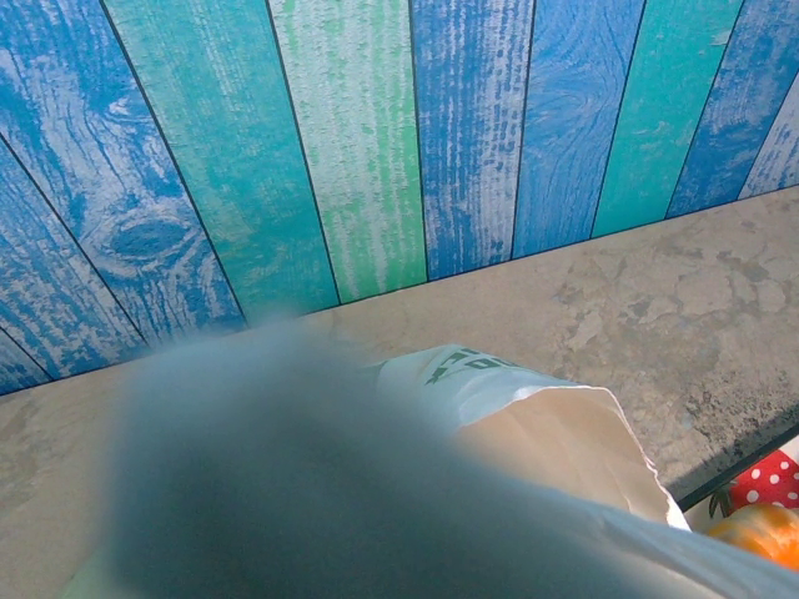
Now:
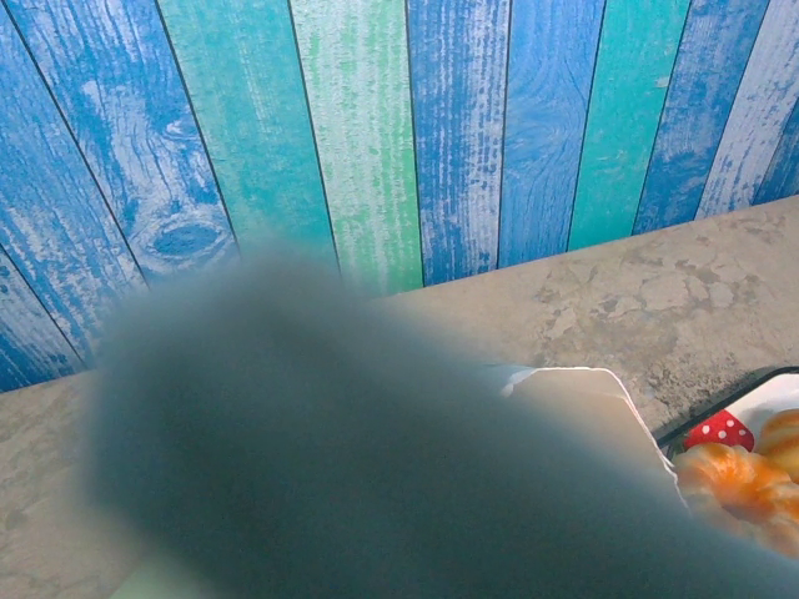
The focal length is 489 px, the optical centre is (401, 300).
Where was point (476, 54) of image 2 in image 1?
[494, 7]
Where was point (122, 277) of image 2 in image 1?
[78, 281]
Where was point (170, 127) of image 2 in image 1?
[113, 107]
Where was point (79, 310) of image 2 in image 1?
[32, 318]
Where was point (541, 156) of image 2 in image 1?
[567, 131]
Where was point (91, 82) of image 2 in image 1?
[3, 52]
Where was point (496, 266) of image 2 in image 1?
[510, 256]
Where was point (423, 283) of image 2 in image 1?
[427, 277]
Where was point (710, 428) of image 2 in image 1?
[761, 472]
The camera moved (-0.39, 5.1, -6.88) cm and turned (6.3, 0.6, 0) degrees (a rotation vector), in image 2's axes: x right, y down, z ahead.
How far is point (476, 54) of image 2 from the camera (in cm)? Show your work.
In image 1: (494, 7)
Lens distortion: small
Corrected for the turn = (494, 7) rotated by (-6.3, -0.6, 0) degrees = (484, 76)
Shift in y = 76 - 54 = 22 px
Pixels from centre = 76 - 300 = -224 px
Depth = (focal length · move down - pixels from centre · move ahead) / shift = (489 · 5.1 - (-224) · (-6.88)) / 22 = (2493.9 - 1541.12) / 22 = 952.78 / 22 = 43.3 cm
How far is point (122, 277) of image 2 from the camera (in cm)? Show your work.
In image 1: (78, 281)
Lens distortion: small
Corrected for the turn = (78, 281) rotated by (-6.3, -0.6, 0) degrees = (70, 335)
Shift in y = 335 - 277 = 58 px
Pixels from centre = 335 - 300 = 35 px
Depth = (focal length · move down - pixels from centre · move ahead) / shift = (489 · 5.1 - 35 · (-6.88)) / 58 = (2493.9 - (-240.8)) / 58 = 2734.7 / 58 = 47.1 cm
